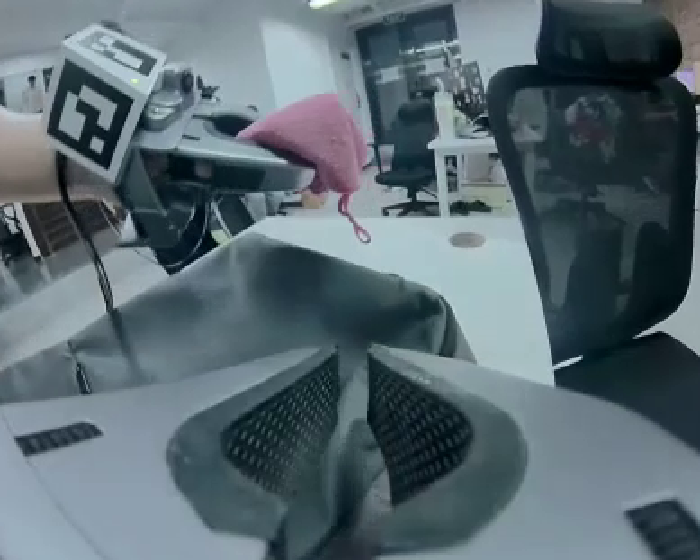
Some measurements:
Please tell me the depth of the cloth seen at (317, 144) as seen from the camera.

approximately 18.5 centimeters

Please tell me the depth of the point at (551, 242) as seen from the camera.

approximately 36.1 centimeters

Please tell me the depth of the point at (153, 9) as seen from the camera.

approximately 166.7 centimeters

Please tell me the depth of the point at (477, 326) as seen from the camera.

approximately 26.2 centimeters

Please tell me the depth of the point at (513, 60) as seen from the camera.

approximately 281.0 centimeters

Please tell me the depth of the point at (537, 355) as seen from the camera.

approximately 21.4 centimeters

